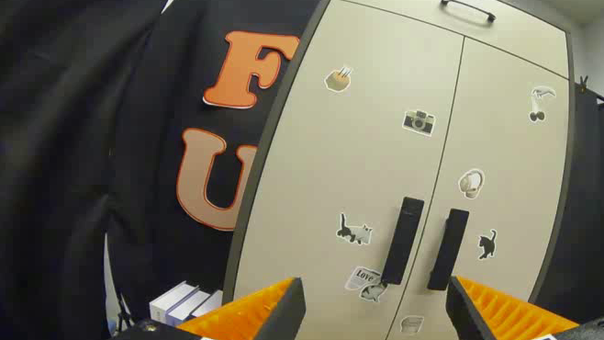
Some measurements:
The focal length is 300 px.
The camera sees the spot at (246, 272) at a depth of 441 mm.
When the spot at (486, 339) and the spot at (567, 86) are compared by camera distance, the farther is the spot at (567, 86).
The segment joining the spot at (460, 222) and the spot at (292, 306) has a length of 332 mm.
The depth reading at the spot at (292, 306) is 138 mm.
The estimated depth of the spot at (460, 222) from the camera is 375 mm.
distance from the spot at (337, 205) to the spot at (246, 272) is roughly 193 mm
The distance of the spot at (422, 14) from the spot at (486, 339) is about 554 mm.
